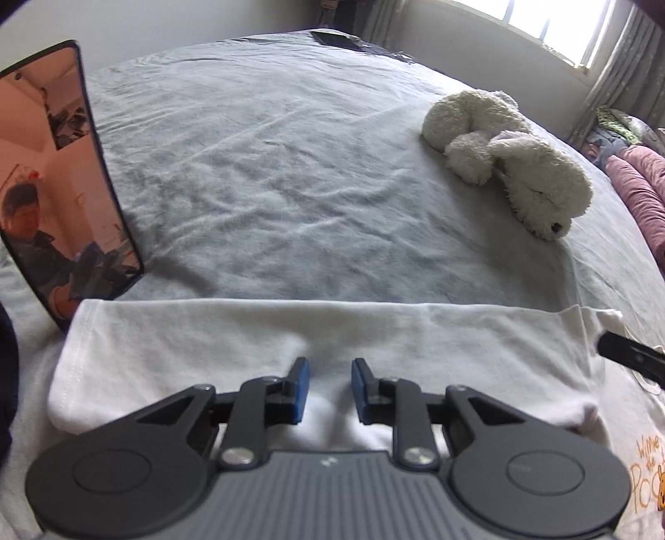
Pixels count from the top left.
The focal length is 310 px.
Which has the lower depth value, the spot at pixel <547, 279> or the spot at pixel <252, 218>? spot at pixel <252, 218>
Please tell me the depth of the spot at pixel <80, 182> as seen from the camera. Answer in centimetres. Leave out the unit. 12.4
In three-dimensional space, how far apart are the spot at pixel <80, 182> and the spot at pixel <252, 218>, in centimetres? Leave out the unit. 13.0
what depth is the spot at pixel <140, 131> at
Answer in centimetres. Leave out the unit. 28.6
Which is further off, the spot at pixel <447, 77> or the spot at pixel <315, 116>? spot at pixel <447, 77>
